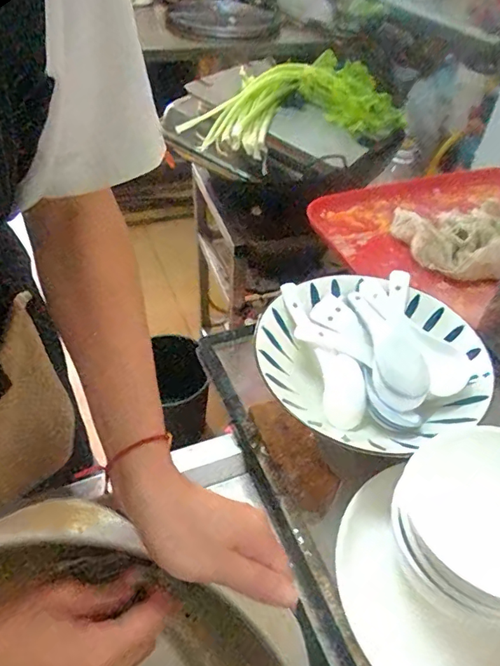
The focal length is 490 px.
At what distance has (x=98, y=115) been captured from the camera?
28.8 cm

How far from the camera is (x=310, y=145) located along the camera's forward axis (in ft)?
2.838

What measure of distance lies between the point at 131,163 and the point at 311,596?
0.332m

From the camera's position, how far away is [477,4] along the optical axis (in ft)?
5.195

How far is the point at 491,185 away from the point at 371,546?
0.590 meters

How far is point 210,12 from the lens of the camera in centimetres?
224.4

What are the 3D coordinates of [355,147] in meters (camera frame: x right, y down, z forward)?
(0.186, -0.326, 0.856)

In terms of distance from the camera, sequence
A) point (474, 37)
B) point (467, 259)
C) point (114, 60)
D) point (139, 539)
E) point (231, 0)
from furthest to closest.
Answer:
point (231, 0) > point (474, 37) > point (467, 259) > point (139, 539) > point (114, 60)

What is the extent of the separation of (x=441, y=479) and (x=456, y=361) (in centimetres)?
12.2

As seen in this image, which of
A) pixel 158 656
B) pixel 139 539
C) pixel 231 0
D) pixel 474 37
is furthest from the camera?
pixel 231 0

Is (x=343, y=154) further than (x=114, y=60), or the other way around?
(x=343, y=154)

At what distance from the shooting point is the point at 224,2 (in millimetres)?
2194

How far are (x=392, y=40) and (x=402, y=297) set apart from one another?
196.1cm

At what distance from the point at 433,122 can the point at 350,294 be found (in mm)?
1855

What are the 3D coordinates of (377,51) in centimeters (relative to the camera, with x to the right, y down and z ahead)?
(55.8, -123.1, 213.6)

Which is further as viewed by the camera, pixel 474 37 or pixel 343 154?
pixel 474 37

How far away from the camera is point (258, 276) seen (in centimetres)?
101.5

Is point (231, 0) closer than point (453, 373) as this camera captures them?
No

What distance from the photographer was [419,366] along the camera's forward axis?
415 millimetres

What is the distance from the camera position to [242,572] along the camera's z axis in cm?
29.9

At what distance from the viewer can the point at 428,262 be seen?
1.928ft

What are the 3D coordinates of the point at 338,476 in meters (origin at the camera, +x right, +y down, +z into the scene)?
(0.075, 0.123, 0.416)

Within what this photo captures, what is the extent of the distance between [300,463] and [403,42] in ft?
6.933
